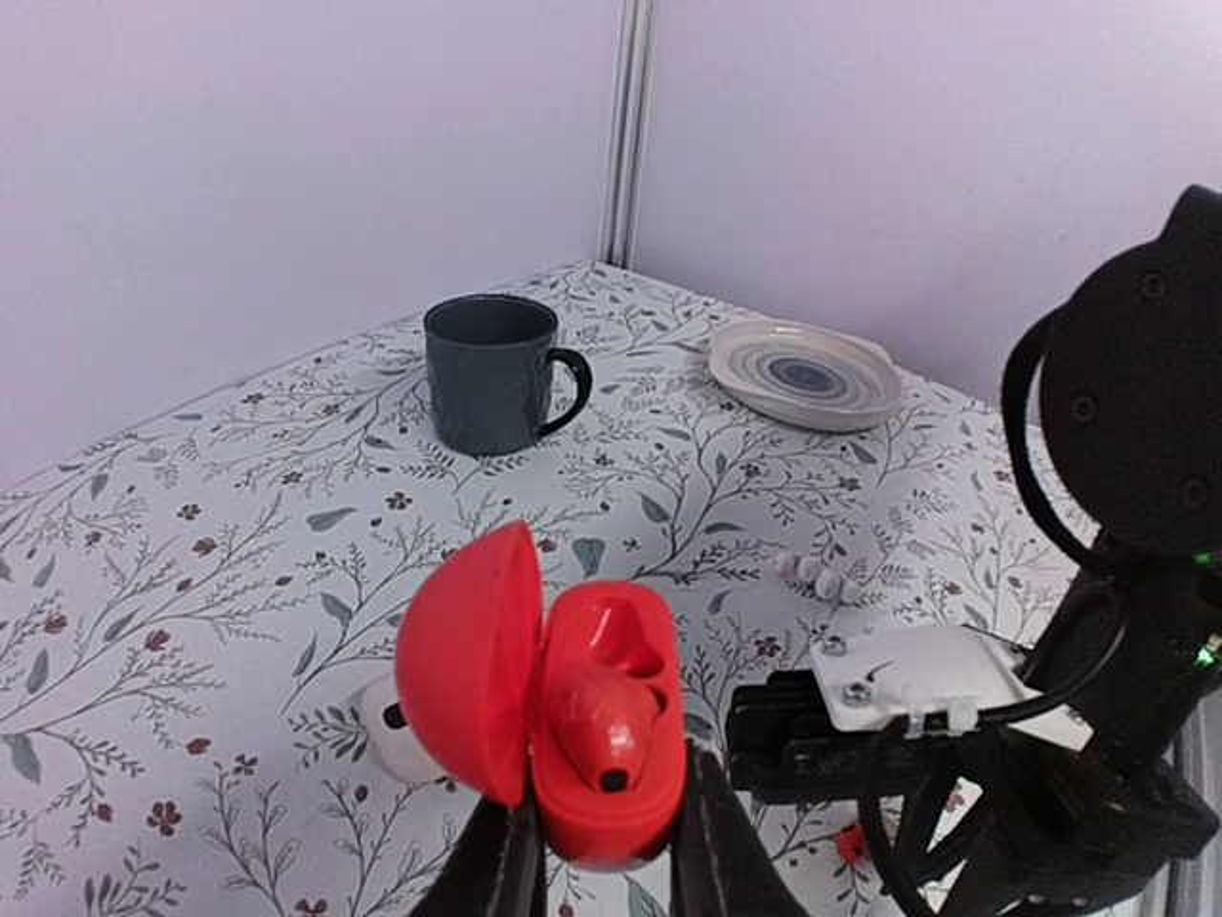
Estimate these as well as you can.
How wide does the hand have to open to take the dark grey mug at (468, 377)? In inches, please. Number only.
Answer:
4.1
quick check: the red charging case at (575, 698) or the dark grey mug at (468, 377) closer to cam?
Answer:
red charging case
